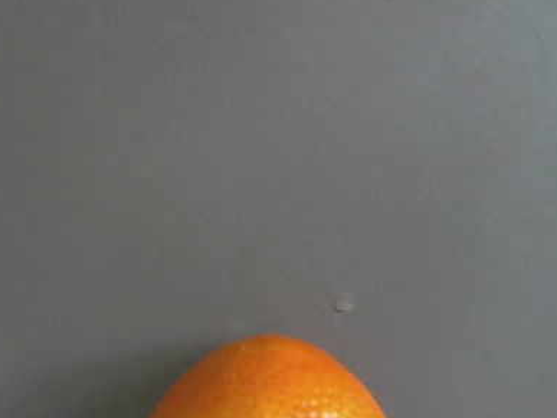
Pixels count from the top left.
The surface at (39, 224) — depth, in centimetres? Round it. 21 cm
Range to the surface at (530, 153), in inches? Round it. 9 in
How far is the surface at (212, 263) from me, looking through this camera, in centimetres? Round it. 21 cm
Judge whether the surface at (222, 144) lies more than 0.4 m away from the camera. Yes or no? no
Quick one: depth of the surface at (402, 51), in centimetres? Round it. 22 cm
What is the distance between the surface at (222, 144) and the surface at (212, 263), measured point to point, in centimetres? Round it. 4 cm
